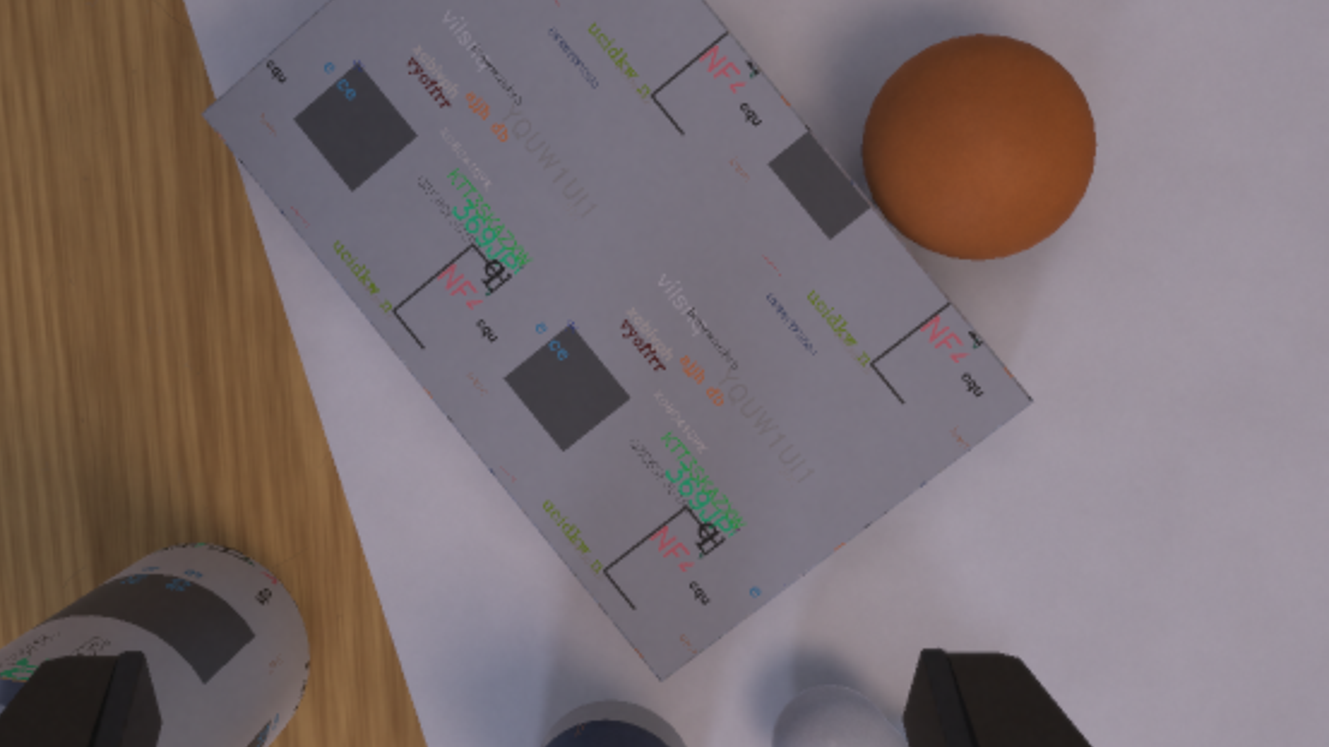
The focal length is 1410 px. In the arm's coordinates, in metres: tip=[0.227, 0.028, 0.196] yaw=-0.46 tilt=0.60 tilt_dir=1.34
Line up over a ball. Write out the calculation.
Ball: at (979, 147)
Where the gripper would land if it went straight down: (676, 337)
Error right in the picture ≈ 0.070 m
Error up in the picture ≈ 0.048 m
Picture right, in the arm's axes = (cos(yaw), sin(yaw)) = (cos(-0.46), sin(-0.46)) = (0.896, -0.444)
Picture up, in the arm's axes = (-sin(yaw), cos(yaw)) = (0.444, 0.896)
Move = error right × picture right + error up × picture up = 0.070 × (0.896, -0.444) + 0.048 × (0.444, 0.896) = (0.084, 0.012) m
Target = tip + move = (0.227, 0.028) + (0.084, 0.012) = (0.311, 0.040) m
Distance to move = √(0.084² + 0.012²) = 0.085 m
Already lined up (within 0.02 m)? 0.085 ≥ 0.02, so no
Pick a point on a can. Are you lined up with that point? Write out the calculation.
Can: at (200, 668)
Where the gripper would land if it went straight down: (676, 337)
Error right in the picture ≈ -0.116 m
Error up in the picture ≈ -0.082 m
Picture right, in the arm's axes = (cos(yaw), sin(yaw)) = (cos(-0.46), sin(-0.46)) = (0.896, -0.444)
Picture up, in the arm's axes = (-sin(yaw), cos(yaw)) = (0.444, 0.896)
Move = error right × picture right + error up × picture up = -0.116 × (0.896, -0.444) + (-0.082) × (0.444, 0.896) = (-0.140, -0.022) m
Target = tip + move = (0.227, 0.028) + (-0.140, -0.022) = (0.087, 0.006) m
Distance to move = √((-0.140)² + (-0.022)²) = 0.142 m
Lined up (within 0.02 m)? 0.142 ≥ 0.02, so no
